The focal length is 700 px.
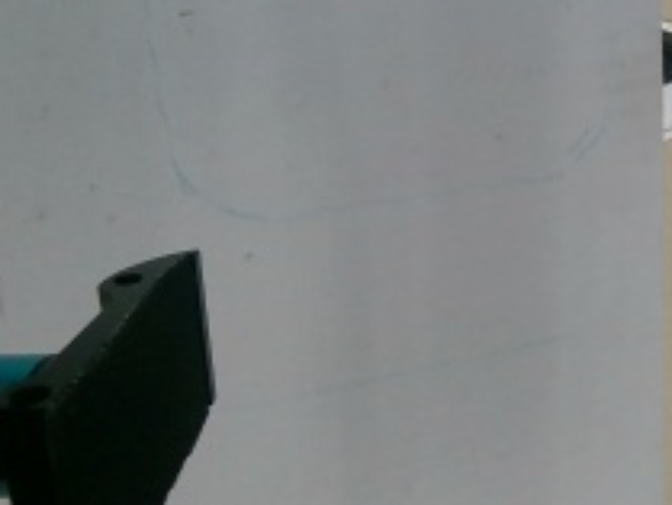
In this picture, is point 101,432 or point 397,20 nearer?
point 101,432

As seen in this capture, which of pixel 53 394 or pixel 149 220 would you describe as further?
pixel 149 220

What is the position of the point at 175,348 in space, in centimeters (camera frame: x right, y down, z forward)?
(-2.1, 1.3, 9.7)

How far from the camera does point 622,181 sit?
0.288 meters

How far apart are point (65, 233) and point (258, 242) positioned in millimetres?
66

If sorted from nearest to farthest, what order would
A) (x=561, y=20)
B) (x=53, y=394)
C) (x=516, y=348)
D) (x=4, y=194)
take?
(x=53, y=394), (x=4, y=194), (x=561, y=20), (x=516, y=348)

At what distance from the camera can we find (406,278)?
28.0 centimetres

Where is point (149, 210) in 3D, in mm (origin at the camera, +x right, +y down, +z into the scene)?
(-66, -15, 257)

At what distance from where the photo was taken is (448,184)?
27.5 cm

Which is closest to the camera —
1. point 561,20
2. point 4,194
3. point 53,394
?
point 53,394

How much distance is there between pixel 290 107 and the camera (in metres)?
0.259

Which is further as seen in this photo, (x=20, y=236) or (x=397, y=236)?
(x=397, y=236)

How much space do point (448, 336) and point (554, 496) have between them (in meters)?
0.098

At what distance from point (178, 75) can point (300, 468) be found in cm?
15.9

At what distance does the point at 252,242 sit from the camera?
26.6 cm

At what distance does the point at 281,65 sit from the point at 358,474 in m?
0.167

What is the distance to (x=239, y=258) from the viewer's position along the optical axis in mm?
267

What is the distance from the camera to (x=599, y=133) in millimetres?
282

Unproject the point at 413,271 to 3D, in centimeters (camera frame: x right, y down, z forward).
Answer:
(3.2, 0.8, 28.0)

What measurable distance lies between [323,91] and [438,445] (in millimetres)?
155

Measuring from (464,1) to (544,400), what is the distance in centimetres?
17.2

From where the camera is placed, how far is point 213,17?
24.8 cm

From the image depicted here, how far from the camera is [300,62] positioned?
0.842 ft
